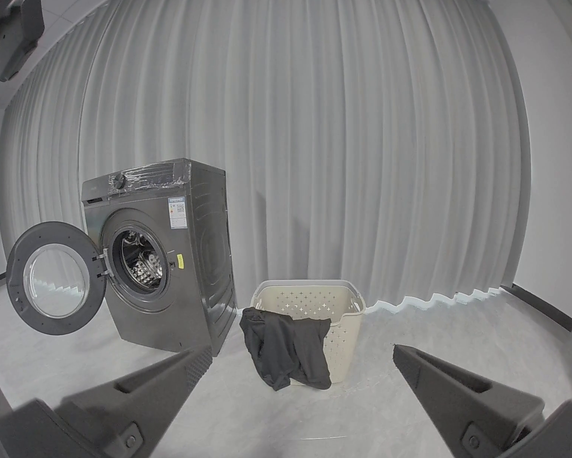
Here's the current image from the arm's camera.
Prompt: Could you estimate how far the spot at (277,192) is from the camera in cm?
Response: Along the camera's viewing axis, the spot at (277,192) is 103.6 centimeters out.

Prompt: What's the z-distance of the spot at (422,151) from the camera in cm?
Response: The depth of the spot at (422,151) is 91.4 centimeters.

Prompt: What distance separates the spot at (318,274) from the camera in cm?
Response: The distance from the camera to the spot at (318,274) comes out to 107.8 centimeters.

